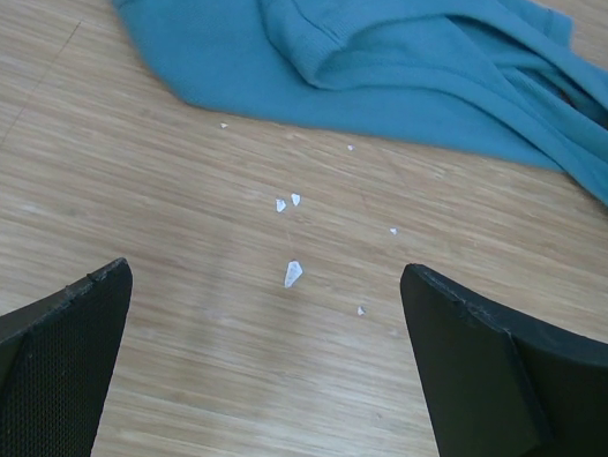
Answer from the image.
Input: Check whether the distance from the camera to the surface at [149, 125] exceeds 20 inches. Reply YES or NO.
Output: NO
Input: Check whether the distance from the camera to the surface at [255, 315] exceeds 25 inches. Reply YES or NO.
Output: NO
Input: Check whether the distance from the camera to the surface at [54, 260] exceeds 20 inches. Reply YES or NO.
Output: NO
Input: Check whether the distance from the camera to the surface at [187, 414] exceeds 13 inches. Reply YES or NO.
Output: NO
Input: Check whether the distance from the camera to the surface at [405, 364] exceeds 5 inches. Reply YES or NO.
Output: YES
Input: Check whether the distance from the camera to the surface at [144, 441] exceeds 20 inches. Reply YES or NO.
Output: NO
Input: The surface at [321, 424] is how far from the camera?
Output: 10.0 inches
